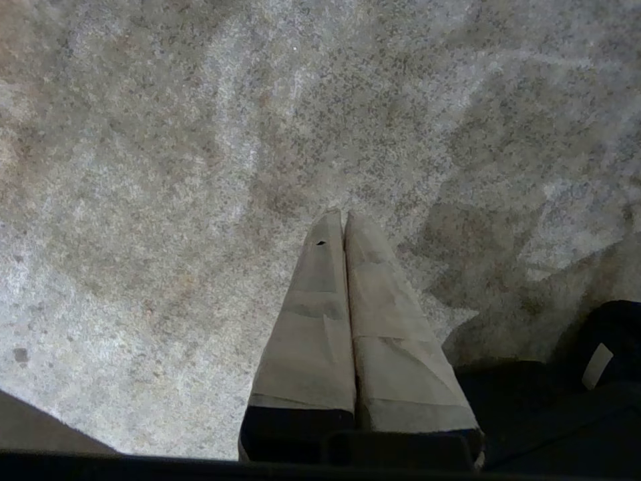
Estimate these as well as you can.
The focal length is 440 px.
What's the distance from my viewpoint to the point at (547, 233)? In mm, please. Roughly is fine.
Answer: 443 millimetres
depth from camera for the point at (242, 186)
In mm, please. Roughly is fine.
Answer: 424 millimetres
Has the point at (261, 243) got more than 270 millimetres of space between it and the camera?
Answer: yes
